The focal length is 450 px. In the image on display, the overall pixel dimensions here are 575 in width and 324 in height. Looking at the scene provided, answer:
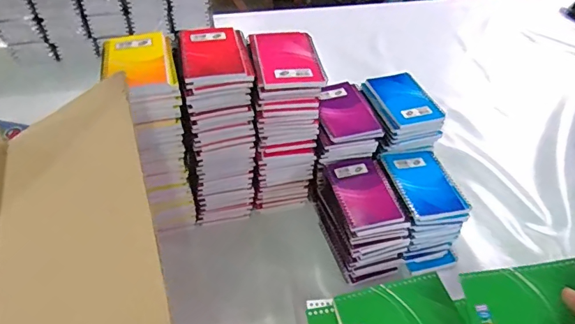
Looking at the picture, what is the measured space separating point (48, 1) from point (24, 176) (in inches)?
32.55

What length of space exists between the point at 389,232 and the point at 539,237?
11.85 inches

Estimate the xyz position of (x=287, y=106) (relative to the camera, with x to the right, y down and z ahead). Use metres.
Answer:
(-0.001, -0.080, 0.645)

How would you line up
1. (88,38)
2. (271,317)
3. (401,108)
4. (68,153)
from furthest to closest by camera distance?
1. (88,38)
2. (401,108)
3. (271,317)
4. (68,153)

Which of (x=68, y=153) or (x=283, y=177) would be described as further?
(x=283, y=177)

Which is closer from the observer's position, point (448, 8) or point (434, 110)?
point (434, 110)

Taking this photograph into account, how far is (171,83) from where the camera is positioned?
0.586m

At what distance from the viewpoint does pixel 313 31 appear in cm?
123.2

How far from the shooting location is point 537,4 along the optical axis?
1458 millimetres

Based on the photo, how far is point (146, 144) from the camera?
0.610 m

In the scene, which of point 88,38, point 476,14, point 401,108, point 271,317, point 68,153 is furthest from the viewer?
point 476,14

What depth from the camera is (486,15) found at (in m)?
1.383

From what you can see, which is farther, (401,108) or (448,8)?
(448,8)

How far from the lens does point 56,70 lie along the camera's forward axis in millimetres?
1172

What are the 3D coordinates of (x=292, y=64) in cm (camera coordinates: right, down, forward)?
(0.7, -13.6, 62.4)

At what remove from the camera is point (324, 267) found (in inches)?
28.59

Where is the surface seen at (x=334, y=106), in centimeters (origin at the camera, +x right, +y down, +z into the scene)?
(7.8, -9.2, 73.6)

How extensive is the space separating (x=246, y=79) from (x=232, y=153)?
5.30 inches

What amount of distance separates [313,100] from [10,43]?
871mm

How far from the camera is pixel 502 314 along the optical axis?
0.499 metres

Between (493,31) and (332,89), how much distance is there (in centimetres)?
78.8

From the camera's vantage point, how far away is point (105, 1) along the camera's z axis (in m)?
1.089

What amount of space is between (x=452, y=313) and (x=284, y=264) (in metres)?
0.293
